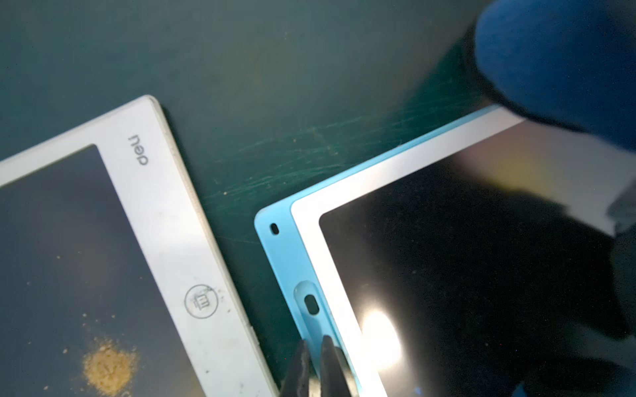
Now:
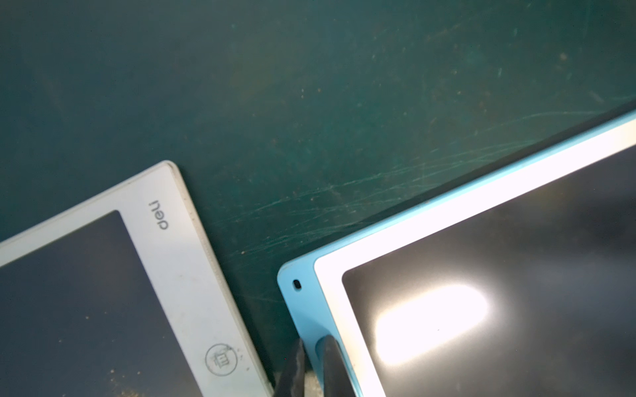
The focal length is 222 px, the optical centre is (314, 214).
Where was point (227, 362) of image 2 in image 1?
[207, 304]
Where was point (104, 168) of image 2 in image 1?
[82, 102]
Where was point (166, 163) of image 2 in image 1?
[147, 97]
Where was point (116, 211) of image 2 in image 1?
[94, 145]
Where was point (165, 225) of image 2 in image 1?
[145, 161]
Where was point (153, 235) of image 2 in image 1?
[132, 171]
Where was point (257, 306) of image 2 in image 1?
[239, 247]
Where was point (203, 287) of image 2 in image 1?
[184, 226]
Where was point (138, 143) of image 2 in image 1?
[119, 78]
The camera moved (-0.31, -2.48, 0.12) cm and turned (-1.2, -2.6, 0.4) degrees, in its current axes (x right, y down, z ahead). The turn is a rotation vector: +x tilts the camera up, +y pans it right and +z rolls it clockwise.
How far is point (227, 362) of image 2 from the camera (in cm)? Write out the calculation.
In image 1: (207, 304)
Lens distortion: small, but non-square pixels can throw off triangulation
Depth ≈ 9.3 cm
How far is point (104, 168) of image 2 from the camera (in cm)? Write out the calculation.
In image 1: (82, 102)
Lens distortion: small
Without the rotation = (82, 102) rotated by (1.2, 2.6, -0.4) degrees = (99, 103)
Disparity in y = 103 - 168 = -65 px
Pixels from centre = 103 - 214 = -111 px
Depth = (focal length × move down - pixels from centre × move ahead) / disparity = (222 × (-2.48) - (-111) × 0.12) / (-65) = (-550.56 - (-13.32)) / (-65) = -537.24 / (-65) = 8.3 cm
